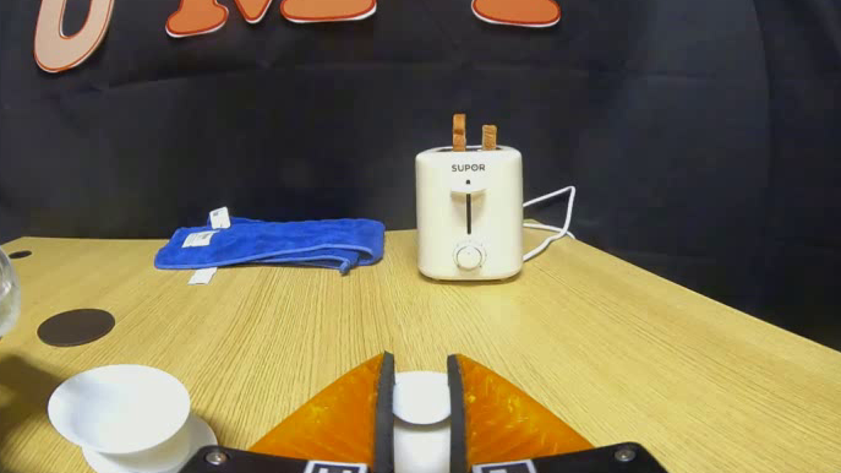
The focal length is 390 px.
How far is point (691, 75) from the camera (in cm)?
59.6
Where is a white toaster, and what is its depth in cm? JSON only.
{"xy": [469, 179], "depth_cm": 42.1}
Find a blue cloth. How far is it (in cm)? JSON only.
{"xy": [339, 243], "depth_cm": 55.2}
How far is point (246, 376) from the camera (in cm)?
25.1
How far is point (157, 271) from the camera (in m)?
0.481
